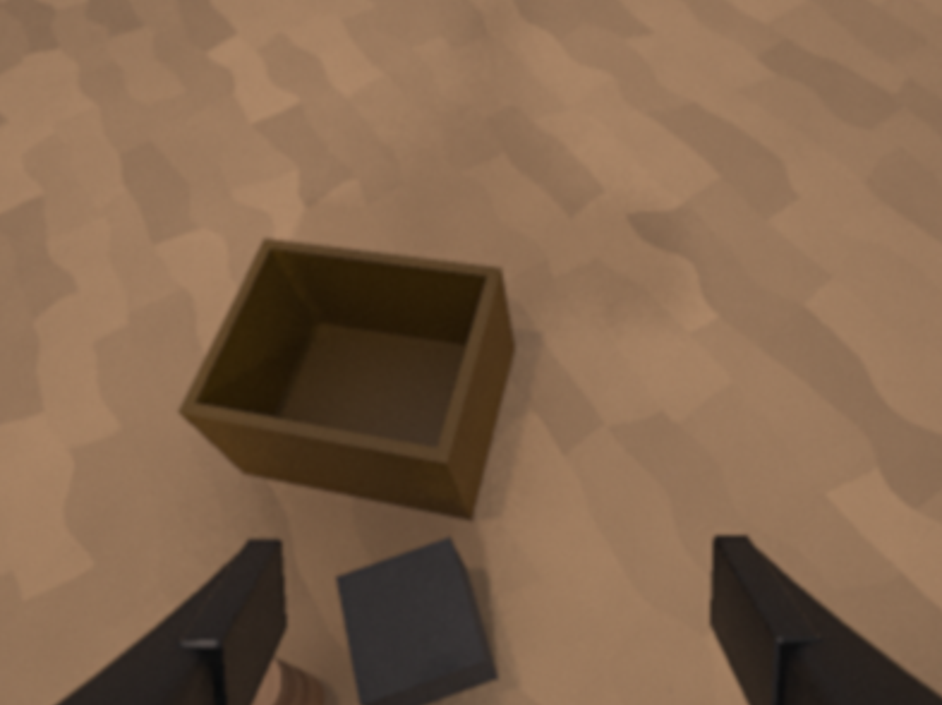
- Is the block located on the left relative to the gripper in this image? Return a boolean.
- true
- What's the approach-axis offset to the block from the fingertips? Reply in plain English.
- It's 6.9 cm.
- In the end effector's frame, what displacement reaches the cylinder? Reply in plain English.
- I'd say 6.0 cm to the left, 7.2 cm down and 6.3 cm forward.
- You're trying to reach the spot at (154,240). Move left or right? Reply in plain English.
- Confirmed: left.
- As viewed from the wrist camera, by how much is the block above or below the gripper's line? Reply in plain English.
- You need 5.5 cm down.
